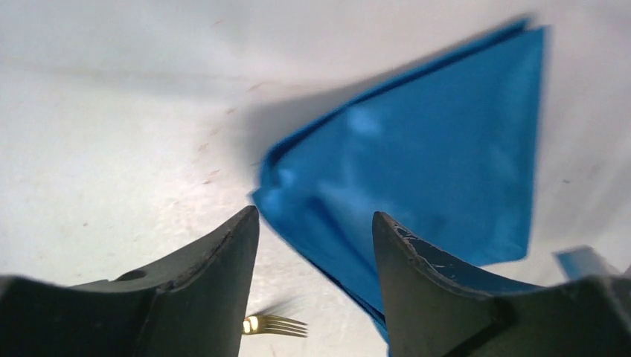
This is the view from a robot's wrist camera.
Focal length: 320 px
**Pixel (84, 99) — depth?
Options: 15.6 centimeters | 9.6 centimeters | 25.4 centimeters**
15.6 centimeters

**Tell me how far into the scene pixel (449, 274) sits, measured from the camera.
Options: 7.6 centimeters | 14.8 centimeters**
7.6 centimeters

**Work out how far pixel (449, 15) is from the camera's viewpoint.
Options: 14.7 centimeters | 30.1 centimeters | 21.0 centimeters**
21.0 centimeters

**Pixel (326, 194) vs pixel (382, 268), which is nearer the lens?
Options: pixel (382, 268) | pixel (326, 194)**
pixel (382, 268)

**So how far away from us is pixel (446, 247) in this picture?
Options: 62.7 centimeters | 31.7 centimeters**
31.7 centimeters

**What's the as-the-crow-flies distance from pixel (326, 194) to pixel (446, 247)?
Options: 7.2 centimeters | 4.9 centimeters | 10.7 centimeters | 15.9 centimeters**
15.9 centimeters

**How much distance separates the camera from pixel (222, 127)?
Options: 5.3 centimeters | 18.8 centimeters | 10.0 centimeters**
18.8 centimeters

